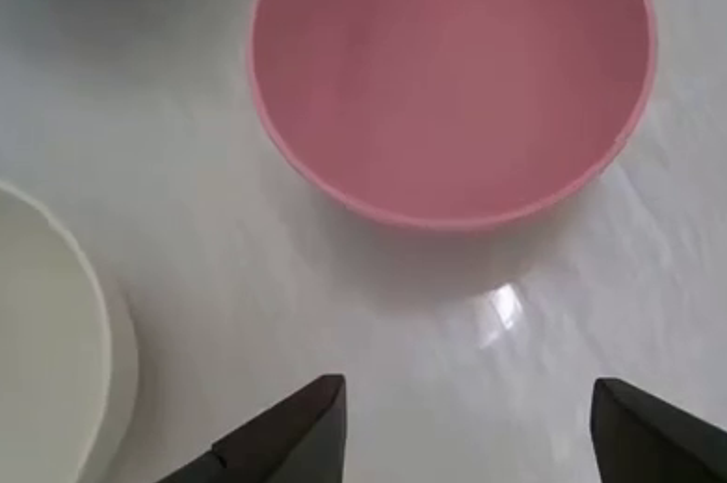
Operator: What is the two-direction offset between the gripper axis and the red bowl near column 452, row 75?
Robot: You'd move 0.010 metres right and 0.056 metres up.
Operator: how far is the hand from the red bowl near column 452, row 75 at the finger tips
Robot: About 0.208 metres from the red bowl near column 452, row 75.
